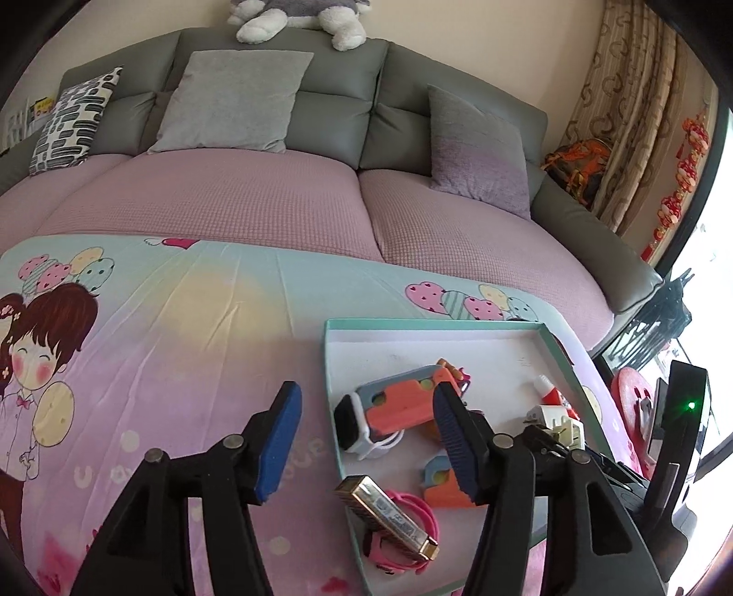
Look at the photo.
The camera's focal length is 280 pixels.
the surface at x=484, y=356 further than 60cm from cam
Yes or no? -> No
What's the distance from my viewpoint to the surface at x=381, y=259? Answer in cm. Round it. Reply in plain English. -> Estimated at 47cm.
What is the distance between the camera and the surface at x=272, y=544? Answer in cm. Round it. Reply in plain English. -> The depth is 13cm.
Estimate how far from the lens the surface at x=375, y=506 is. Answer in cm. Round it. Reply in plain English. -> Roughly 13cm from the viewpoint.
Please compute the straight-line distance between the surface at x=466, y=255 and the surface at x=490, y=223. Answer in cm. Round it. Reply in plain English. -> Close to 23cm.
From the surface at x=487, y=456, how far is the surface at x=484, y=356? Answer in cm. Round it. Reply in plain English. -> Straight line: 24cm.
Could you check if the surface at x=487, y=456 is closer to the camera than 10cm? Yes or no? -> Yes
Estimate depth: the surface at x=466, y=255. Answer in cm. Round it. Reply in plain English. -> 49cm, roughly.
